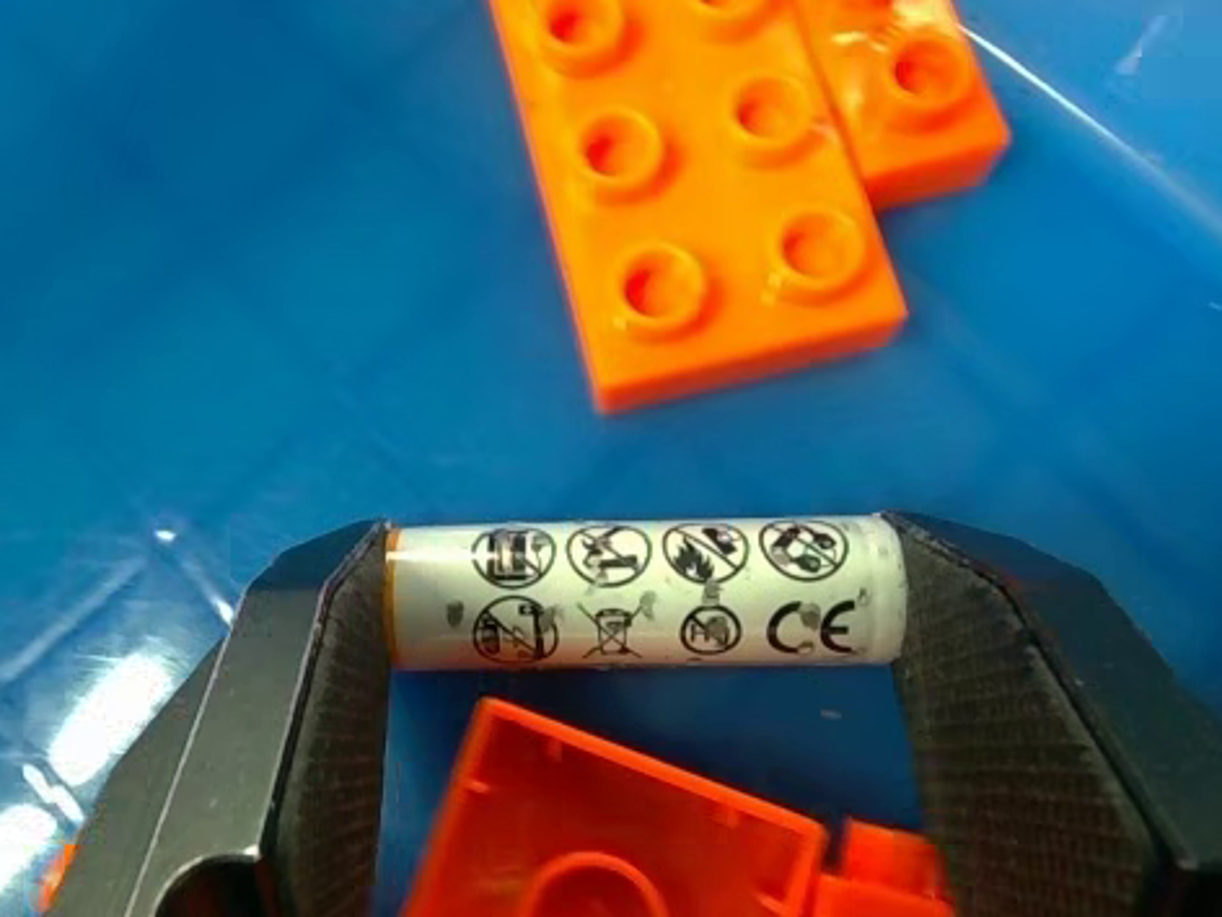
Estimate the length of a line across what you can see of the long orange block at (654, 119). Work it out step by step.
Real size ≈ 3.1 cm
Edge pixels: (532, 152), (814, 77)
Size in the image = sqrt((814 - 532)^2 + (152 - 77)^2) = 292 px
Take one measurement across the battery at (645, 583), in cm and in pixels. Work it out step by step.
Real size ≈ 1.4 cm
Edge pixels: (644, 521), (647, 663)
Size in the image = sqrt((647 - 644)^2 + (663 - 521)^2) = 142 px
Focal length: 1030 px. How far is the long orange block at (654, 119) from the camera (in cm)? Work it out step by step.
Depth = focal length * real size / size in the image = 1030 * 3.1 / 292 = 10.9 cm
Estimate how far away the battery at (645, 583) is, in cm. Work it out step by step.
Depth = focal length * real size / size in the image = 1030 * 1.4 / 142 = 10.2 cm
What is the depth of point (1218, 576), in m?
0.103
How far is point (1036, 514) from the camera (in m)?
0.106
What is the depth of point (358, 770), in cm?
7.8
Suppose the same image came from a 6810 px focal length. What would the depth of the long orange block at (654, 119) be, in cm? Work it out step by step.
Depth = focal length * real size / size in the image = 6810 * 3.1 / 292 = 72.3 cm
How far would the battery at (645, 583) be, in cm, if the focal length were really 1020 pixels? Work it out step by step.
Depth = focal length * real size / size in the image = 1020 * 1.4 / 142 = 10.1 cm
